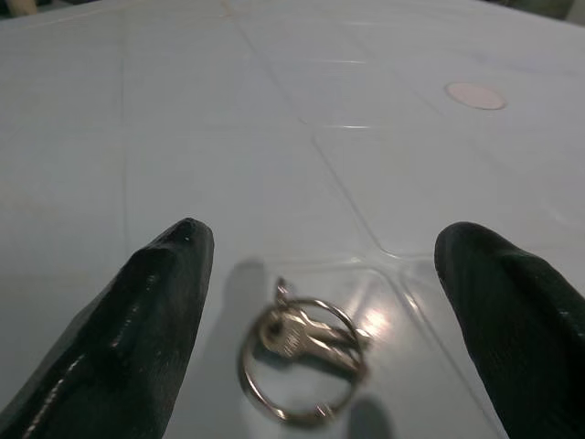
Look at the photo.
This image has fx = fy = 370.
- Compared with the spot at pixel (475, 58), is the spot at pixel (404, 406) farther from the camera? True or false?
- False.
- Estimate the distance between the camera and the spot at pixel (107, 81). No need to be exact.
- 28 cm.
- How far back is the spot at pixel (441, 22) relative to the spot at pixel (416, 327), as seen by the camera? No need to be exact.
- 37 cm.
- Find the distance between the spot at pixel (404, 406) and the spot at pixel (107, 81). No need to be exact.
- 29 cm.
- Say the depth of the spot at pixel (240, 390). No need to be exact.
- 13 cm.
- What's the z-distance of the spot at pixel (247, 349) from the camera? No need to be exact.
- 14 cm.
